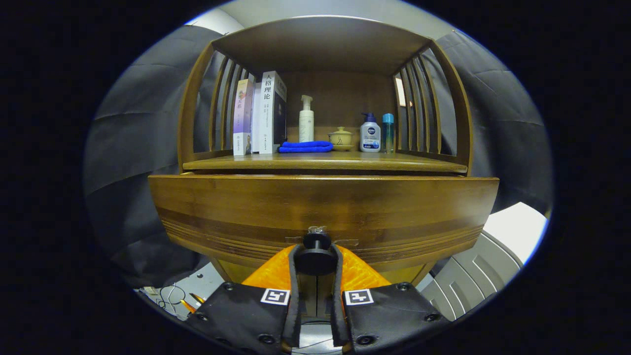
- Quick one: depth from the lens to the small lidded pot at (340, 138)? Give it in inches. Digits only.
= 17.2
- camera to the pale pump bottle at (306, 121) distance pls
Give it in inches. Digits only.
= 16.5
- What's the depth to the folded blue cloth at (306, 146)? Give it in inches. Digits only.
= 15.1
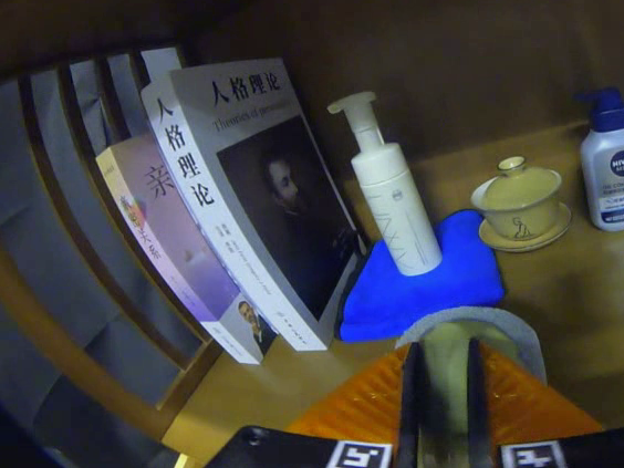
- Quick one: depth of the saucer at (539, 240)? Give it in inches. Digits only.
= 9.9
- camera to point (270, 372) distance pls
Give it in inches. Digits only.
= 11.5
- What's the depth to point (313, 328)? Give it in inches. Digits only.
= 10.9
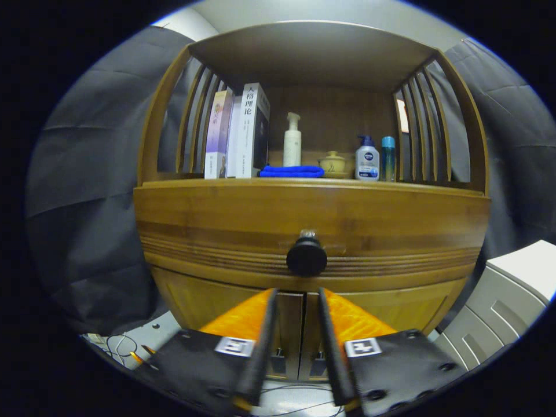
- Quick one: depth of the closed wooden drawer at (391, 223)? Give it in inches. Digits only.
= 7.1
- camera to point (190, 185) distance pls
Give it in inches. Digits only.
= 8.4
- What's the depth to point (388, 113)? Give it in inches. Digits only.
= 18.1
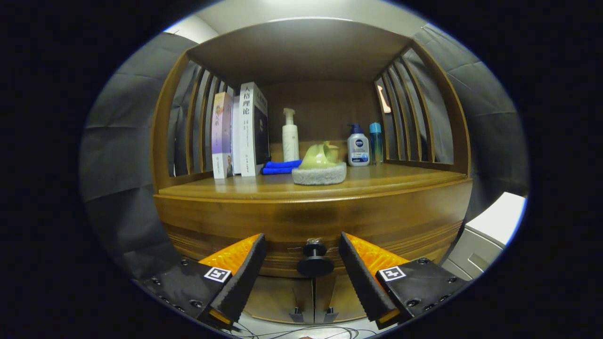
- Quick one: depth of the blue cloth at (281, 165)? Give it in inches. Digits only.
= 13.5
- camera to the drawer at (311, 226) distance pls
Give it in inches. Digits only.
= 6.1
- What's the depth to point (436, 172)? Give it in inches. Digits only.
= 8.2
